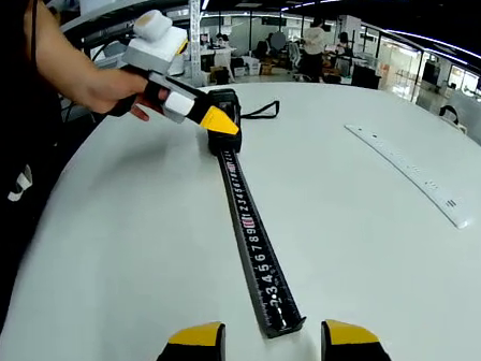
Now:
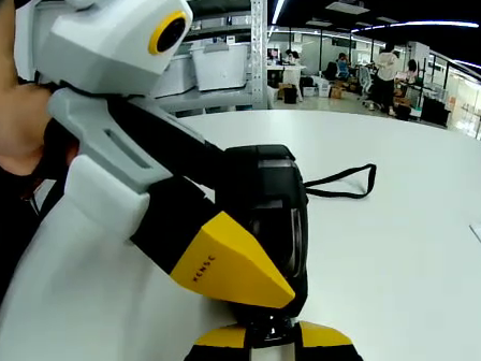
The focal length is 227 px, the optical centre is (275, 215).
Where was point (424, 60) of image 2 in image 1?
[353, 32]
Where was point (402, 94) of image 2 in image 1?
[331, 64]
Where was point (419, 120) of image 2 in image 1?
[346, 85]
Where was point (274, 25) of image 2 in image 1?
[204, 10]
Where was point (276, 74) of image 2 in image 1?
[207, 59]
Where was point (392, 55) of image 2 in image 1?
[319, 29]
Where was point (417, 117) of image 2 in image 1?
[347, 84]
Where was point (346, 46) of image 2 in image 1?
[276, 24]
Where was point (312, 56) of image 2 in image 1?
[242, 37]
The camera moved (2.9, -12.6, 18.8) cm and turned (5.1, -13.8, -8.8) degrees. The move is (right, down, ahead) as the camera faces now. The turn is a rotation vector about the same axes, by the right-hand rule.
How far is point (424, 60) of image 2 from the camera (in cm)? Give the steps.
In image 1: (353, 32)
Lens distortion: too large to triangulate
Depth by eye: about 353.0 cm
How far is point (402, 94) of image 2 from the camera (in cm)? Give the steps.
In image 1: (331, 64)
Lens distortion: too large to triangulate
Depth by eye: about 347.5 cm
